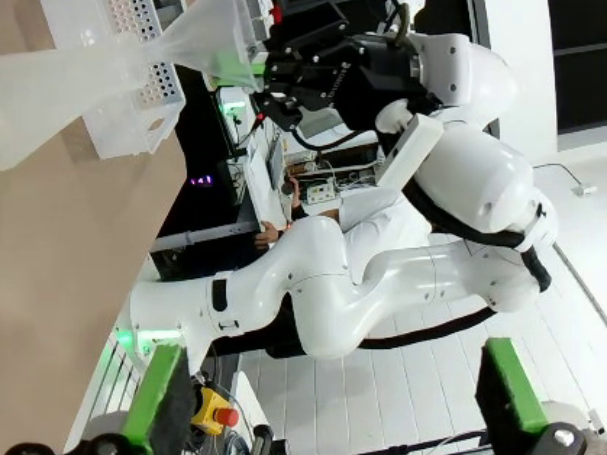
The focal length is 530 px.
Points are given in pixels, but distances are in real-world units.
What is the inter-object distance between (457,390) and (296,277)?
8.109 ft

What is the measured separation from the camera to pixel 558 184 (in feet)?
14.70

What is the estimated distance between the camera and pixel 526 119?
4.84 m

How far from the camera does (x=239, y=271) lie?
903 millimetres

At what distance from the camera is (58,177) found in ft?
1.74

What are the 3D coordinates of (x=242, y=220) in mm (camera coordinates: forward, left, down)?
(2168, 253, -26)

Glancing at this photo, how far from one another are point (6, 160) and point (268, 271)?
1.743 ft

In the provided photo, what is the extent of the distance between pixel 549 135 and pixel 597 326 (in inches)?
100.72

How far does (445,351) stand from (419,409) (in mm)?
490

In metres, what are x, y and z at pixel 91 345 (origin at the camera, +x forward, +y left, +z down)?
(0.525, 0.228, 0.128)

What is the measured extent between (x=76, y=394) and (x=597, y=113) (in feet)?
18.57

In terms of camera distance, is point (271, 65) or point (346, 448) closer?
point (271, 65)

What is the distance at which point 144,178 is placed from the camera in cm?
77.1

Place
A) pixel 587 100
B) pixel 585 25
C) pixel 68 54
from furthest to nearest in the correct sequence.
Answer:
pixel 587 100 > pixel 585 25 > pixel 68 54

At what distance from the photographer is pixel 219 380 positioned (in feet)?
3.81

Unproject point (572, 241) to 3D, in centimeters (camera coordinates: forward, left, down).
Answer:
(376.1, -211.9, 12.3)

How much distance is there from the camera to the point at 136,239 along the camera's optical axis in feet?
2.30

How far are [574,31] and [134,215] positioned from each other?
5.05 meters

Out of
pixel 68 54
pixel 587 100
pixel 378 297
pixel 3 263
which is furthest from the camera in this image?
pixel 587 100

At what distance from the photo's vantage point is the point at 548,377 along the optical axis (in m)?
2.83

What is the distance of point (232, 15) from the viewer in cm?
35.6

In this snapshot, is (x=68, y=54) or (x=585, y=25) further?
(x=585, y=25)

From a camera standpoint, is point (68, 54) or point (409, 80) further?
point (409, 80)
